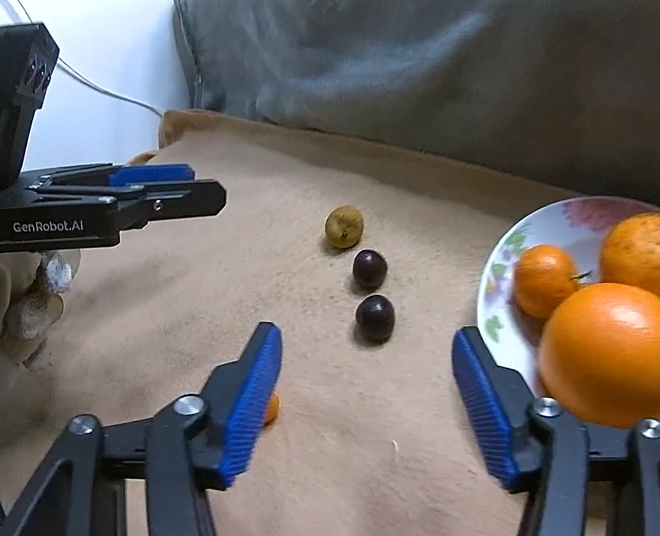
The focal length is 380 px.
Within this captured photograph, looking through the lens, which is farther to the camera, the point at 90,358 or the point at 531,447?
the point at 90,358

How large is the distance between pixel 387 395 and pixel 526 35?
216 millimetres

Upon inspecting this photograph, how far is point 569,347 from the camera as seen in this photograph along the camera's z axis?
0.126 meters

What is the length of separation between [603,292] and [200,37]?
1.582ft

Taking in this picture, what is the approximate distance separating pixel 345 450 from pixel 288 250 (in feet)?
0.498

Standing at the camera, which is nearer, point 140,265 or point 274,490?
point 274,490

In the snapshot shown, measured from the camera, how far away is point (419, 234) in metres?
0.255

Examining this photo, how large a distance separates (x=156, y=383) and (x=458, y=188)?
0.832 ft

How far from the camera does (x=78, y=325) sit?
272mm

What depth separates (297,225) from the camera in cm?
29.1

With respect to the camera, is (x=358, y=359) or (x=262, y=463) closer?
(x=262, y=463)

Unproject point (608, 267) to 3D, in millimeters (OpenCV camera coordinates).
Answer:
(140, 2, 153)

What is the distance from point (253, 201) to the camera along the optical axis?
32.7 cm

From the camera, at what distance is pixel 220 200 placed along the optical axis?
0.186 meters

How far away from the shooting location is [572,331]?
127 millimetres

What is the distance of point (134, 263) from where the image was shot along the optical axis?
310 mm

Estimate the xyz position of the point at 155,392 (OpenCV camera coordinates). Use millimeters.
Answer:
(-113, 81, 217)

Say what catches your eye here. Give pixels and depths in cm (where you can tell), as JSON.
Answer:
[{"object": "small orange fruit", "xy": [272, 409]}, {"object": "white wall", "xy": [58, 30]}, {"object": "mandarin", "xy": [545, 279], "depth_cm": 15.8}, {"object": "yellowish-brown fruit", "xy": [344, 227], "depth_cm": 25.4}]
